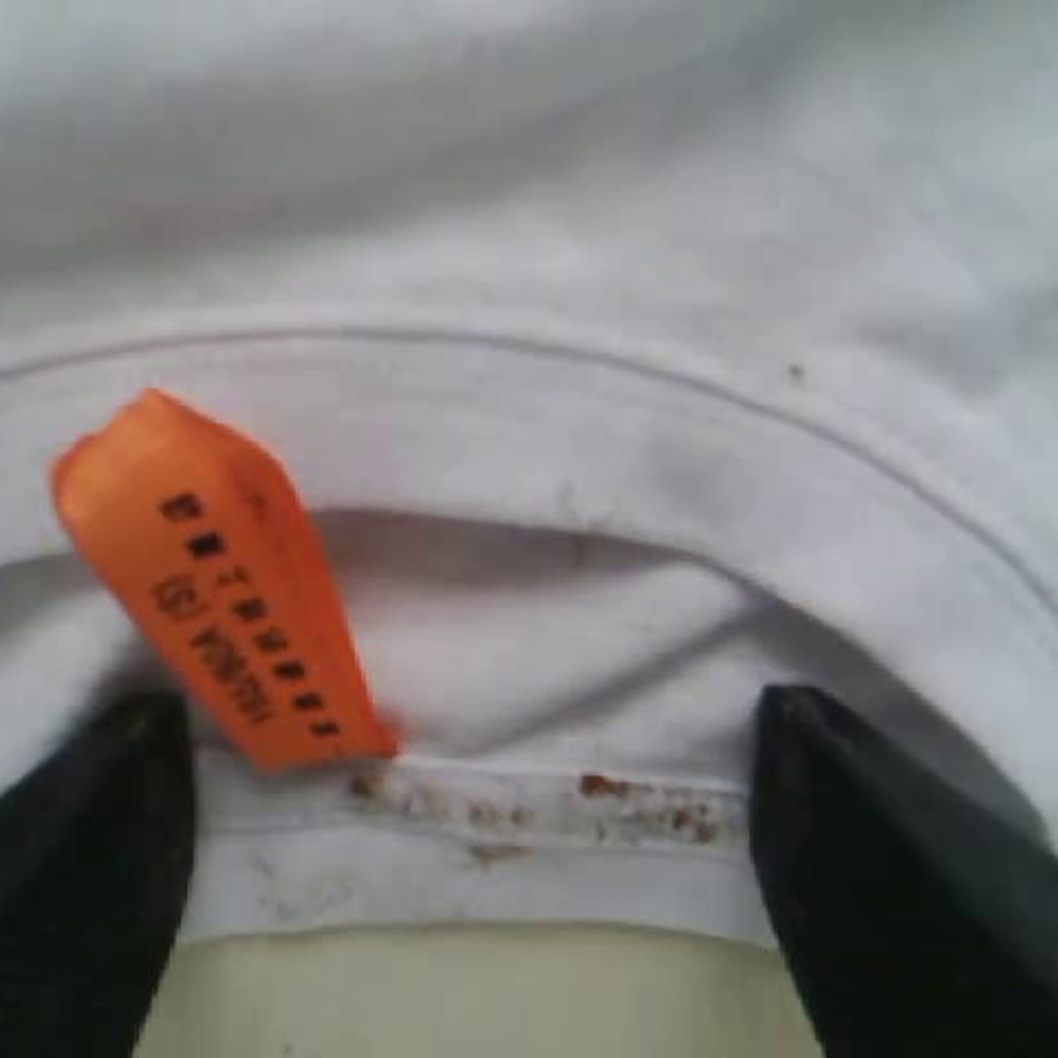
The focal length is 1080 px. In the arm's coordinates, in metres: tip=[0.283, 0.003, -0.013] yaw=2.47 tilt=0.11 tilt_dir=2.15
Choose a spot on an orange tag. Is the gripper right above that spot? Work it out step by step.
Orange tag: at (223, 587)
Spot straight below the gripper: (473, 769)
Error right in the picture ≈ -0.024 m
Error up in the picture ≈ 0.031 m
Picture right, in the arm's axes = (cos(yaw), sin(yaw)) = (cos(2.47), sin(2.47)) = (-0.783, 0.622)
Picture up, in the arm's axes = (-sin(yaw), cos(yaw)) = (-0.622, -0.783)
Move = error right × picture right + error up × picture up = -0.024 × (-0.783, 0.622) + 0.031 × (-0.622, -0.783) = (0.000, -0.039) m
Target = tip + move = (0.283, 0.003) + (0.000, -0.039) = (0.283, -0.036) m
Distance to move = √(0.000² + (-0.039)²) = 0.039 m
Lined up (within 0.02 m)? 0.039 ≥ 0.02, so no
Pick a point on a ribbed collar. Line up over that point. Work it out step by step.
Ribbed collar: at (640, 441)
Spot straight below the gripper: (473, 769)
Error right in the picture ≈ 0.015 m
Error up in the picture ≈ 0.041 m
Picture right, in the arm's axes = (cos(yaw), sin(yaw)) = (cos(2.47), sin(2.47)) = (-0.783, 0.622)
Picture up, in the arm's axes = (-sin(yaw), cos(yaw)) = (-0.622, -0.783)
Move = error right × picture right + error up × picture up = 0.015 × (-0.783, 0.622) + 0.041 × (-0.622, -0.783) = (-0.037, -0.023) m
Target = tip + move = (0.283, 0.003) + (-0.037, -0.023) = (0.246, -0.020) m
Distance to move = √((-0.037)² + (-0.023)²) = 0.044 m
Lined up before the move (within 0.02 m)? 0.044 ≥ 0.02, so no
